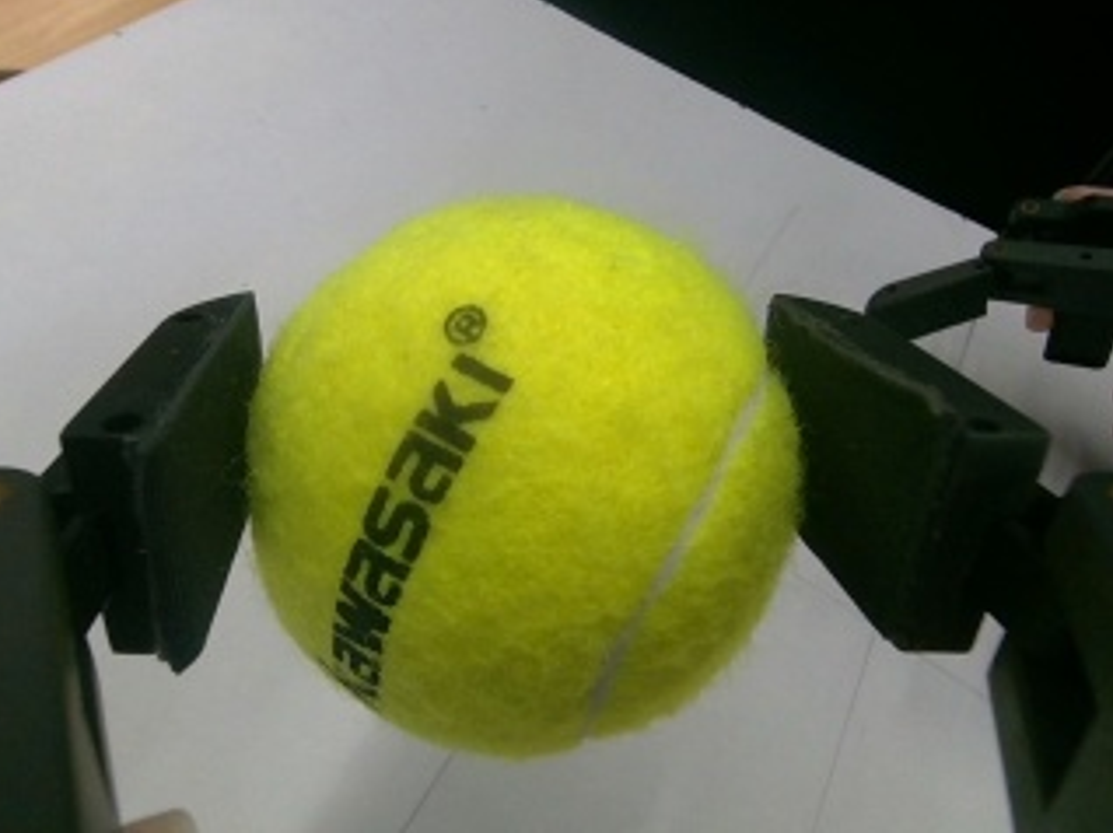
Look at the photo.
The tennis ball located at (526,467) appears at a camera distance of 6.1 cm.
The tennis ball located at (526,467) is roughly 5.3 cm across.
